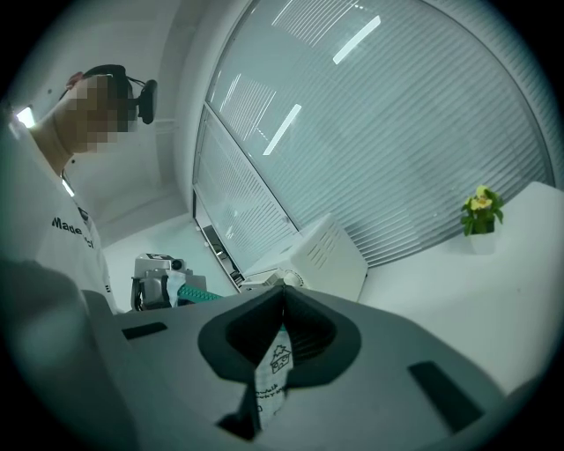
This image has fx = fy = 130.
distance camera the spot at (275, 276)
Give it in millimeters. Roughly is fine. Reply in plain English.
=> As far as I can tell, the spot at (275, 276) is 337 millimetres from the camera.
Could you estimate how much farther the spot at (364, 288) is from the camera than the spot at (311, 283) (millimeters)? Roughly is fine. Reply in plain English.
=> Relative to the camera, the spot at (364, 288) is deeper than the spot at (311, 283) by 91 millimetres.
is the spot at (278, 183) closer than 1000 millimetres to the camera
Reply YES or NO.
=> YES
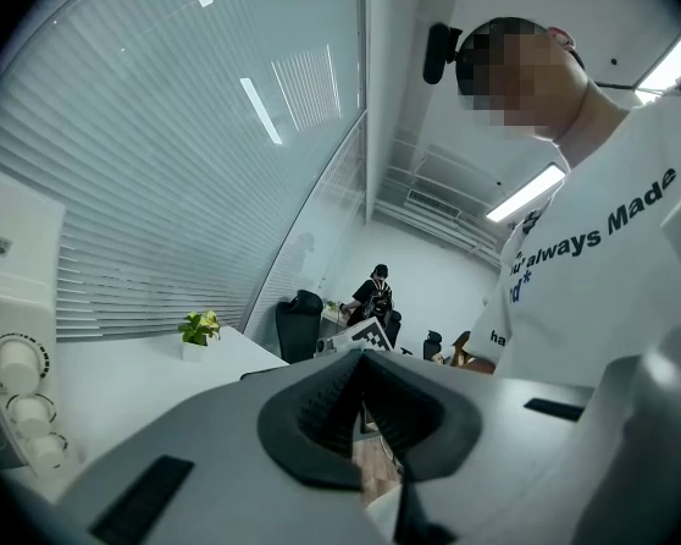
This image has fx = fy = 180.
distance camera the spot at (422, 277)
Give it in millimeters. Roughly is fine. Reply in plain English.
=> As far as I can tell, the spot at (422, 277) is 3450 millimetres from the camera.
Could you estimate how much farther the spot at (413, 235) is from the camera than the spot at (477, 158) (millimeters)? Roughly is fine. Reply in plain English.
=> Relative to the camera, the spot at (413, 235) is deeper than the spot at (477, 158) by 1612 millimetres.
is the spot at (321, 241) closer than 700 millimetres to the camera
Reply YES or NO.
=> NO
